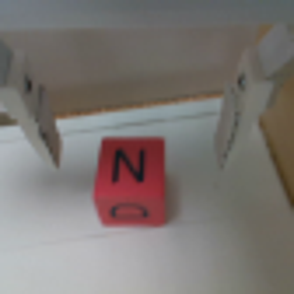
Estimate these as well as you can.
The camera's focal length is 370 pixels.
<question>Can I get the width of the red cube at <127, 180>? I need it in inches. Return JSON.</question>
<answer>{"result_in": 1.4}</answer>
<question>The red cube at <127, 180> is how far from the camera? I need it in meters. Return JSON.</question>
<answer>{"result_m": 0.193}</answer>
